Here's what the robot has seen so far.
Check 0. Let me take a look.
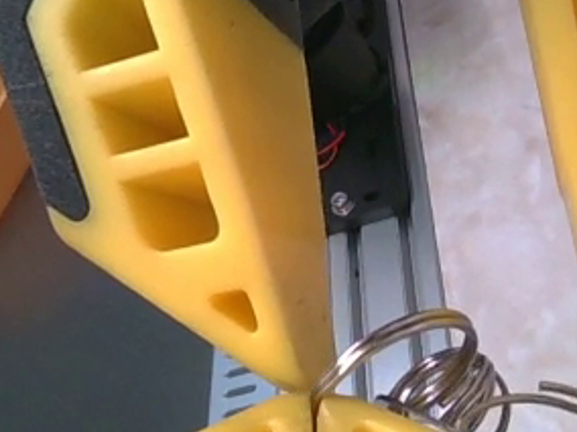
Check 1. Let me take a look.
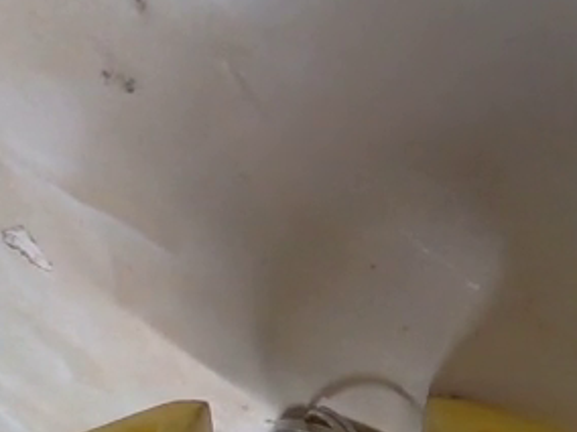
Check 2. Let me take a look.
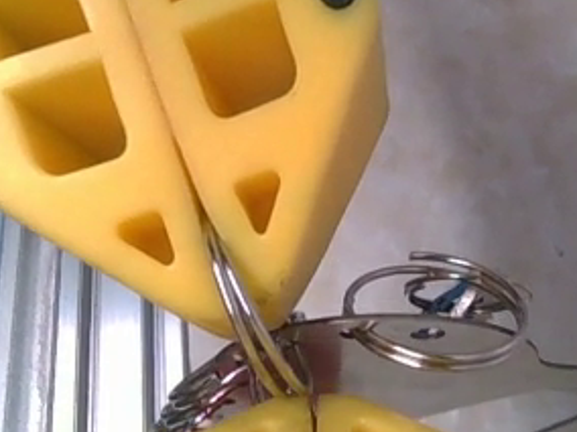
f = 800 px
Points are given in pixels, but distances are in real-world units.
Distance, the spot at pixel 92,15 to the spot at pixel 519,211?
33.0 cm.
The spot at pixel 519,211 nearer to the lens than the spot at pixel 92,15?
No.
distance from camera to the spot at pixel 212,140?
8.2 cm.
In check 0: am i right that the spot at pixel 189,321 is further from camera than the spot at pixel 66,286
No.
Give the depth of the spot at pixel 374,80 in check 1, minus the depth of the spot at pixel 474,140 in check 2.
-33.5 cm.
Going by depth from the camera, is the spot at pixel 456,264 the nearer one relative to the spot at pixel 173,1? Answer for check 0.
No.
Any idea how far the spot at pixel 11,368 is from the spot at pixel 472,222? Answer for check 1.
7.3 cm.
